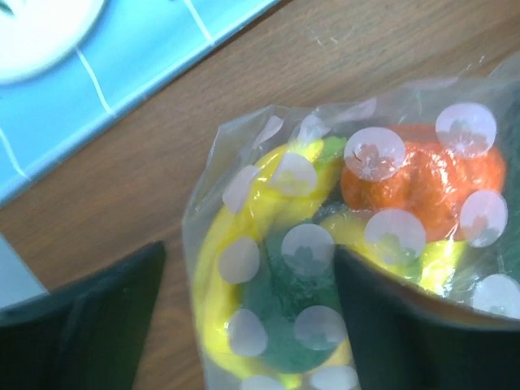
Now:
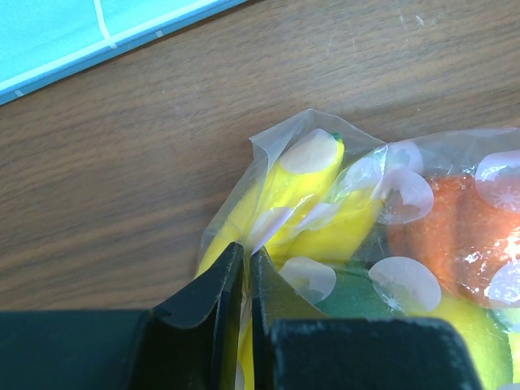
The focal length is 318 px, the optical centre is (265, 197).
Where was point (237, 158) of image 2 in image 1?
[220, 175]
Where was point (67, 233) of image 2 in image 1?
[108, 254]
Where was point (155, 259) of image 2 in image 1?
[175, 262]
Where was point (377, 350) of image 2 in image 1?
on the gripper
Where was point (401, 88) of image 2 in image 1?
[331, 96]
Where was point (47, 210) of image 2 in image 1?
[90, 239]
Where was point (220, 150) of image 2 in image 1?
[206, 171]
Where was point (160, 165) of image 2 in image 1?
[164, 191]
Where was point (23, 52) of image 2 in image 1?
[56, 132]
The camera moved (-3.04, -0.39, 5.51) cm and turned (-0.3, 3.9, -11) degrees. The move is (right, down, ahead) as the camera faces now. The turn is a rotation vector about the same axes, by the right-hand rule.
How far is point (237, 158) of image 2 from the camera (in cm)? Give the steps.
Match in image 1: (220, 175)
Lens distortion: small
Without the rotation = (220, 175) rotated by (0.3, -3.9, 11) degrees = (203, 163)
Shift in x = 203 - 237 = -34 px
Pixels from centre = 203 - 265 = -62 px
Depth = (focal length · move right - pixels from centre · move ahead) / shift = (318 · (-3.04) - (-62) · 5.51) / (-34) = (-966.72 - (-341.62)) / (-34) = -625.1 / (-34) = 18.4 cm
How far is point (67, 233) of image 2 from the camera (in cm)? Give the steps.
Match in image 1: (108, 254)
Lens distortion: small
Without the rotation = (108, 254) rotated by (0.3, -3.9, 11) degrees = (72, 220)
Shift in y = 220 - 233 = -13 px
Pixels from centre = 220 - 197 = 23 px
Depth = (focal length · move down - pixels from centre · move ahead) / shift = (318 · (-0.39) - 23 · 5.51) / (-13) = (-124.02 - 126.73) / (-13) = -250.75 / (-13) = 19.3 cm
